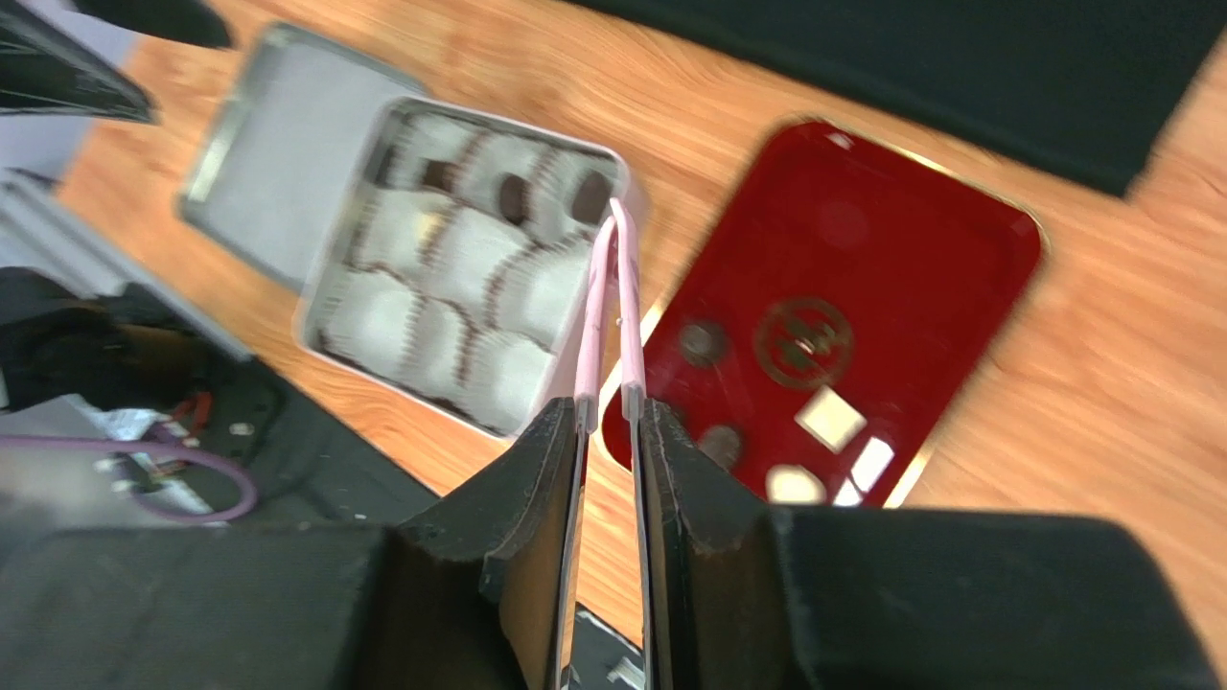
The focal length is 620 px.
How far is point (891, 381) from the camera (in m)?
0.348
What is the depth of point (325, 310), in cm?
41.7
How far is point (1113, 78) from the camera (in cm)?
32.8
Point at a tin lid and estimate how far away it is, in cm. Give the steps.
Position in the image: (266, 193)
Edges: (228, 249), (353, 50)
Size in pixels = sqrt((353 - 228)^2 + (249 - 50)^2) = 235 px
Real size ≈ 19.1 cm
Depth = focal length * real size / size in pixels = 620 * 19.1 / 235 = 50.4 cm
